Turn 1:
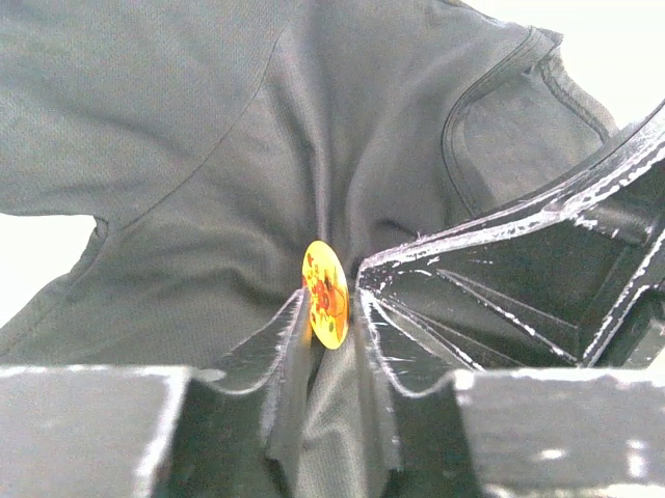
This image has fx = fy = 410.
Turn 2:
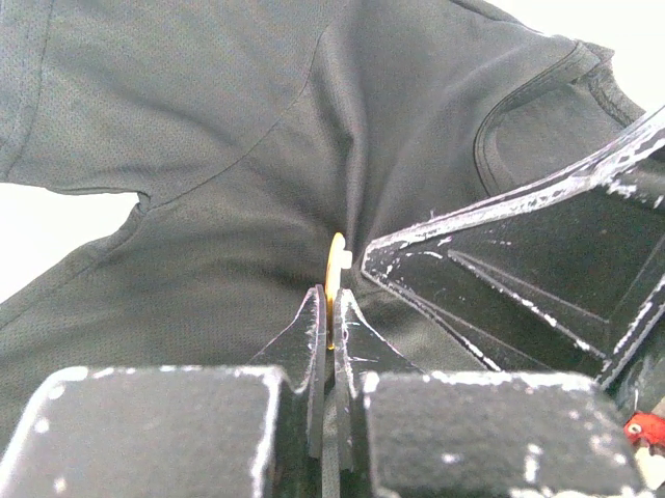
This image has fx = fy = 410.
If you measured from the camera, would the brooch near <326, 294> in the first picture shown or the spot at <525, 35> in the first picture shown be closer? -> the brooch near <326, 294> in the first picture shown
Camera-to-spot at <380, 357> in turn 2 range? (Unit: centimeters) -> 8.8 cm
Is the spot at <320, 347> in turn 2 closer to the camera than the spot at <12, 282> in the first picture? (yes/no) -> yes
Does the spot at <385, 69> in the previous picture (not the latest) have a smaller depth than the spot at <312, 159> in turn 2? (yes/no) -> no
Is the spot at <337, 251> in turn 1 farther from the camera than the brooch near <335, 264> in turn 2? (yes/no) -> yes
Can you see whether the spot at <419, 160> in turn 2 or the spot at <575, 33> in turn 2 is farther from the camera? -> the spot at <575, 33> in turn 2
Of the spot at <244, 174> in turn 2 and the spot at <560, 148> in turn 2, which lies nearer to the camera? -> the spot at <244, 174> in turn 2
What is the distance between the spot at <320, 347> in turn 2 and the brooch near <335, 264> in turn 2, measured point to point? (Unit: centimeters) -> 4.7 cm
